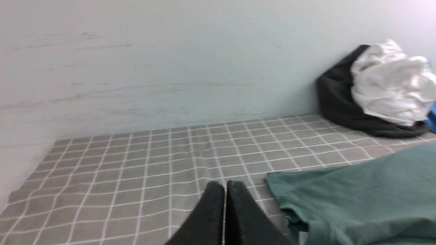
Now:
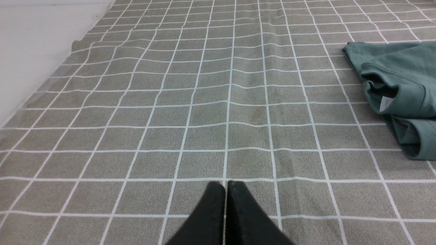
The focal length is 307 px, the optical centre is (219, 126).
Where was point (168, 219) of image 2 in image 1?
out of view
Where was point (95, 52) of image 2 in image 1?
[34, 203]
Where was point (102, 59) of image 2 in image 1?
[41, 210]
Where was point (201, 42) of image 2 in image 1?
[140, 181]
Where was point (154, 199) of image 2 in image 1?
out of view
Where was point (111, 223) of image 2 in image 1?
out of view
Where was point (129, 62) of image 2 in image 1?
[70, 210]
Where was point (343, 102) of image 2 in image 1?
hidden
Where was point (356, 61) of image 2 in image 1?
[276, 191]
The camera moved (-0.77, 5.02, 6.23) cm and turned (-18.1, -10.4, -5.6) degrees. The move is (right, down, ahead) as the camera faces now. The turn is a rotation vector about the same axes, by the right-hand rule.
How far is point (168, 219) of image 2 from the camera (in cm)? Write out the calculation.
Same point in image 1: out of view, so can't triangulate
Estimated depth ≈ 25.9 cm
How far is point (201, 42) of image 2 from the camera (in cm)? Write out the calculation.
Same point in image 1: (140, 181)
Lens distortion: small
Corrected for the turn = (140, 181) rotated by (18.1, 10.4, 5.6) degrees = (198, 78)
Disparity in y = 78 - 42 = 36 px
Pixels from centre = 78 - 126 = -48 px
Depth = (focal length * move down - pixels from centre * move ahead) / disparity = (307 * 5.02 - (-48) * 6.23) / 36 = (1541.14 - (-299.04)) / 36 = 1840.18 / 36 = 51.1 cm
